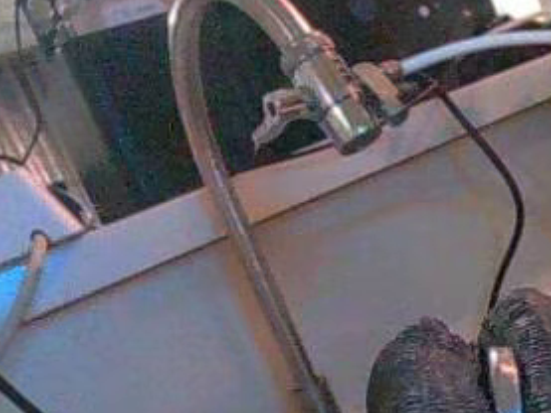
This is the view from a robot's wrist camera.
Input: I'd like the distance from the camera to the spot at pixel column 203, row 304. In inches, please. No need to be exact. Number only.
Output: 22
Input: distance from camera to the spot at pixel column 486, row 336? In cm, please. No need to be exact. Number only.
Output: 9
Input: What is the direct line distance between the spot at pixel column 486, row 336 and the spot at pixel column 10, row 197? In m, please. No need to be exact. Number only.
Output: 0.43
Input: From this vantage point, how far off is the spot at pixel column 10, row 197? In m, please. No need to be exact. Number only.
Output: 0.49
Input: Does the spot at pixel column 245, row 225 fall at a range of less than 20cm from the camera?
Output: No.
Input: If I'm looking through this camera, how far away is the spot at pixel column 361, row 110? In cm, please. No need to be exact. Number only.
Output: 37
